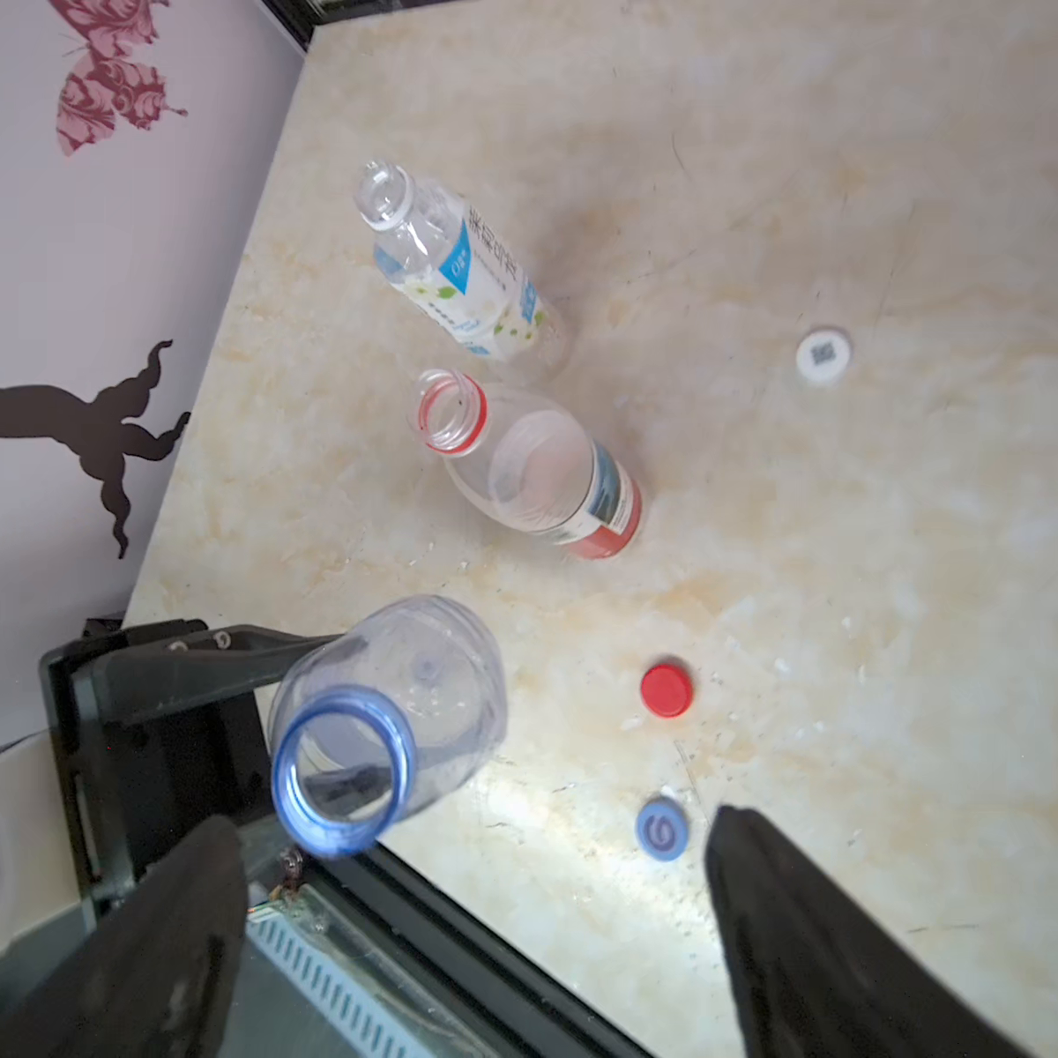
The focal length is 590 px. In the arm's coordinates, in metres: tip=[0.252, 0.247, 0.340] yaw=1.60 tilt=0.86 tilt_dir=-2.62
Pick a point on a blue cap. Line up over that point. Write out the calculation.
Blue cap: at (660, 828)
Where the gripper would land: (732, 726)
Gap right in the picture ≈ -0.048 m
Gap up in the picture ≈ -0.059 m
Picture right, in the arm's axes = (cos(yaw), sin(yaw)) = (cos(1.60), sin(1.60)) = (-0.029, 1.000)
Picture up, in the arm's axes = (-sin(yaw), cos(yaw)) = (-1.000, -0.029)
Move = gap right * picture right + gap up * picture up = -0.048 * (-0.029, 1.000) + (-0.059) * (-1.000, -0.029) = (0.060, -0.046) m
Goal = tip + move = (0.252, 0.247) + (0.060, -0.046) = (0.312, 0.201) m
Distance to move = sqrt(0.060^2 + (-0.046)^2) = 0.076 m
Lined up before the move (within 0.02 m)? 0.076 >= 0.02, so no
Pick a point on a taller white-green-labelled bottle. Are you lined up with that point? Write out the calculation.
Taller white-green-labelled bottle: at (443, 258)
Where the gripper would land: (732, 726)
Gap right in the picture ≈ -0.101 m
Gap up in the picture ≈ 0.229 m
Picture right, in the arm's axes = (cos(yaw), sin(yaw)) = (cos(1.60), sin(1.60)) = (-0.029, 1.000)
Picture up, in the arm's axes = (-sin(yaw), cos(yaw)) = (-1.000, -0.029)
Move = gap right * picture right + gap up * picture up = -0.101 * (-0.029, 1.000) + 0.229 * (-1.000, -0.029) = (-0.226, -0.108) m
Goal = tip + move = (0.252, 0.247) + (-0.226, -0.108) = (0.026, 0.139) m
Distance to move = sqrt((-0.226)^2 + (-0.108)^2) = 0.250 m
Lined up (within 0.02 m)? 0.250 >= 0.02, so no
